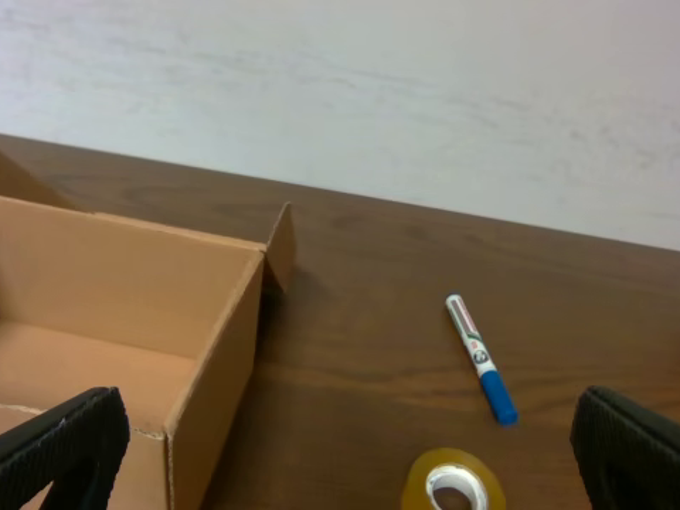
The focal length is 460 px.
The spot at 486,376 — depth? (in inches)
13 inches
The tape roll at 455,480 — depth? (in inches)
10 inches
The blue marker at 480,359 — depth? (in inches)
14 inches
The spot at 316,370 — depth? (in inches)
13 inches
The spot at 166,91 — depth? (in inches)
22 inches
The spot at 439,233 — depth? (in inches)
22 inches
